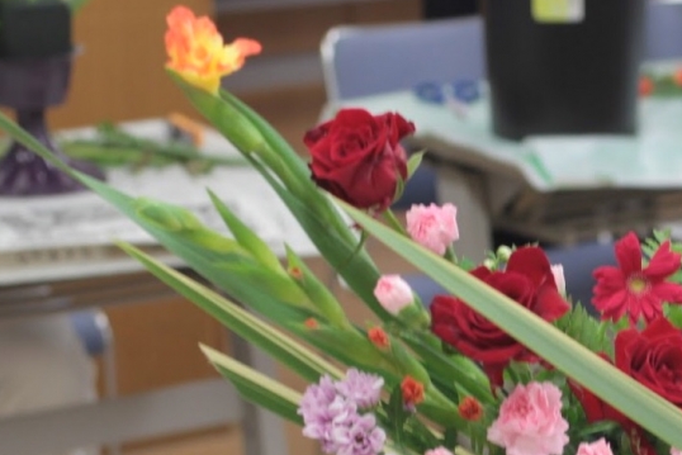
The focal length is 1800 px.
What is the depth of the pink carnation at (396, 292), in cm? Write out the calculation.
Endpoints: (381, 275), (404, 309)
True size ≈ 2.1 cm
Size in the image = sqrt((404 - 381)^2 + (309 - 275)^2) = 41 px
Depth = focal length * true size / size in the image = 1800 * 2.1 / 41 = 92.2 cm
